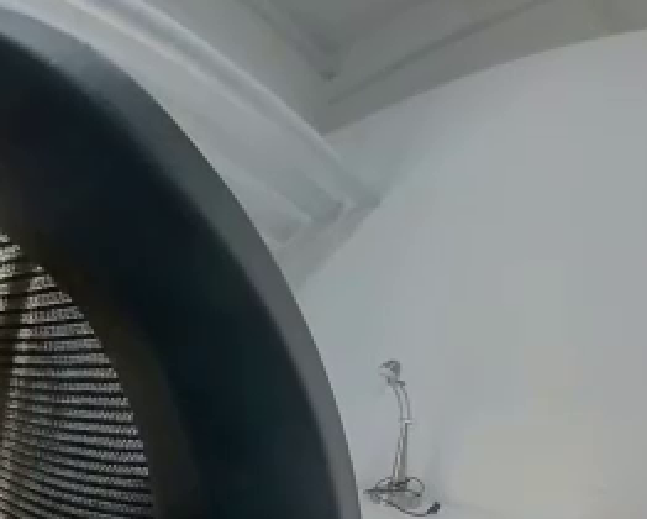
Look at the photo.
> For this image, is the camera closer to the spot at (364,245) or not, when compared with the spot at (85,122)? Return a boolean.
False
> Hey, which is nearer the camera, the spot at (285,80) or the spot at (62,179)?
spot at (62,179)
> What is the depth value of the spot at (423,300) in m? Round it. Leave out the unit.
1.3
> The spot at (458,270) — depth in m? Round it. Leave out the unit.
1.3
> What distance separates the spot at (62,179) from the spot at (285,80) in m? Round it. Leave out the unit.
2.1
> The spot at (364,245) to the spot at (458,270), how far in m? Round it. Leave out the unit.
0.4
